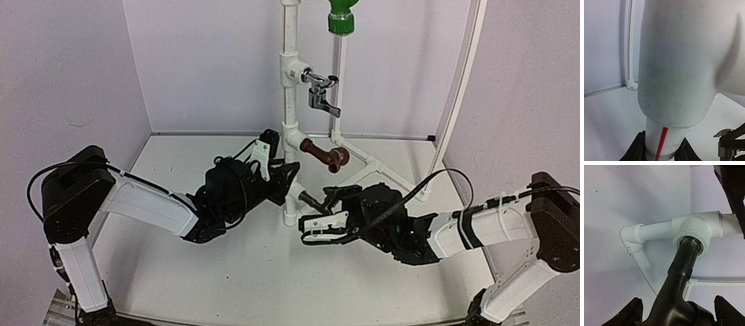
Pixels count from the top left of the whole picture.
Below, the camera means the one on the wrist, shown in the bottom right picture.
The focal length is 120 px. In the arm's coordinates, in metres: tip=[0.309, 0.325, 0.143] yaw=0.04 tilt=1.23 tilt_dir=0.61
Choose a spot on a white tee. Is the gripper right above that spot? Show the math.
White tee: at (695, 230)
Going straight down, the gripper lands at: (597, 280)
Offset right in the picture ≈ 0.022 m
Offset up in the picture ≈ 0.067 m
Picture right, in the arm's axes = (cos(yaw), sin(yaw)) = (cos(0.04), sin(0.04)) = (0.999, 0.040)
Picture up, in the arm's axes = (-sin(yaw), cos(yaw)) = (-0.040, 0.999)
Move = offset right * picture right + offset up * picture up = 0.022 * (0.999, 0.040) + 0.067 * (-0.040, 0.999) = (0.019, 0.068) m
New position = tip + move = (0.309, 0.325) + (0.019, 0.068) = (0.328, 0.393) m
Length of the move = sqrt(0.019^2 + 0.068^2) = 0.071 m
Lined up (within 0.02 m)? 0.071 >= 0.02, so no
